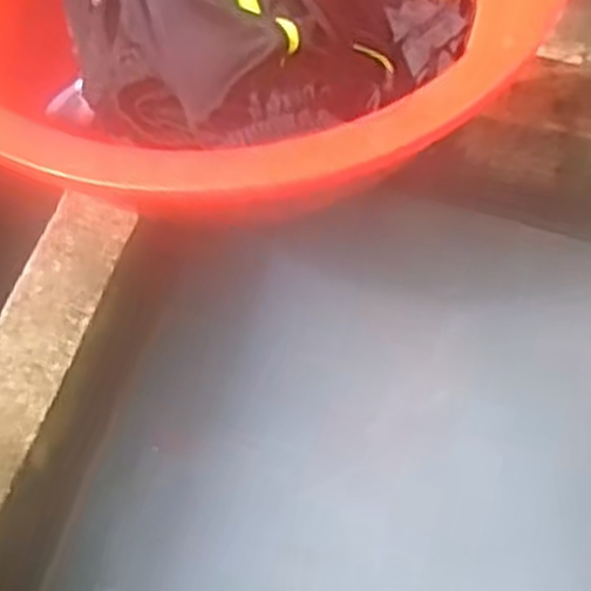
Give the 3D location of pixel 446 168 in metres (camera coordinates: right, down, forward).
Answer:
(0.124, -0.101, 0.763)

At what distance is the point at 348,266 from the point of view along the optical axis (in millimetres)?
759

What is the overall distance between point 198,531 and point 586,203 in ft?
1.363

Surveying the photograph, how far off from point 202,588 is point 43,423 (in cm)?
16.2

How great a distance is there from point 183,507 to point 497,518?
0.767 ft

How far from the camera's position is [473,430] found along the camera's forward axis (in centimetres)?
68.4

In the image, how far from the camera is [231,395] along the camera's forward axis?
26.78 inches

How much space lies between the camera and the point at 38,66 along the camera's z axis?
73.7cm

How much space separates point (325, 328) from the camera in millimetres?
710

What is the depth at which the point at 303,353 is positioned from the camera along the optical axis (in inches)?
27.45

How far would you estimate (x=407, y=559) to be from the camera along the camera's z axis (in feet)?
2.073

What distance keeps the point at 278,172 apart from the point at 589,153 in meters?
0.311

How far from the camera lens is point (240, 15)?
1.918ft

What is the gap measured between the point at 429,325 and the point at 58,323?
29.2 centimetres

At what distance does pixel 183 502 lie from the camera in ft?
2.134

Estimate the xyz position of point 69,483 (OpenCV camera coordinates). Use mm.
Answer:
(-163, 137, 638)

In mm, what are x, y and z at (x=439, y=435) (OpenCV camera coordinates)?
(110, 108, 680)

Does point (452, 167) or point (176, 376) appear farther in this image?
point (452, 167)
